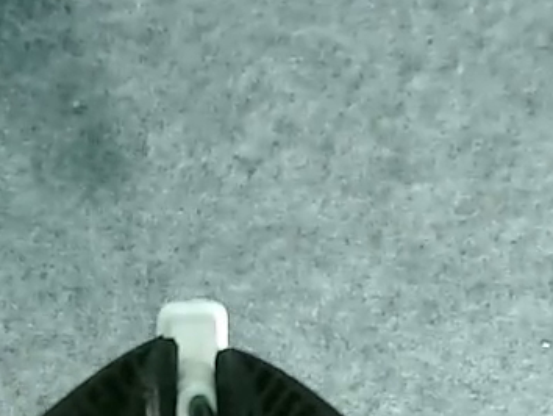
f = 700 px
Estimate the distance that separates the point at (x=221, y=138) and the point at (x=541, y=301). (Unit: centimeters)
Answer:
Approximately 10.7 centimeters
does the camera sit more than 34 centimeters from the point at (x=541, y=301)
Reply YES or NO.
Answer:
NO
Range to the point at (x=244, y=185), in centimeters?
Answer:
Approximately 20.1 centimeters
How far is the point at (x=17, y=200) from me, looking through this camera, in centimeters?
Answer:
Approximately 19.9 centimeters
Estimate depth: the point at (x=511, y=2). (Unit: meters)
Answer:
Approximately 0.193 meters
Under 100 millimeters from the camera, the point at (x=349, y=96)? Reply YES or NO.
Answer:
NO
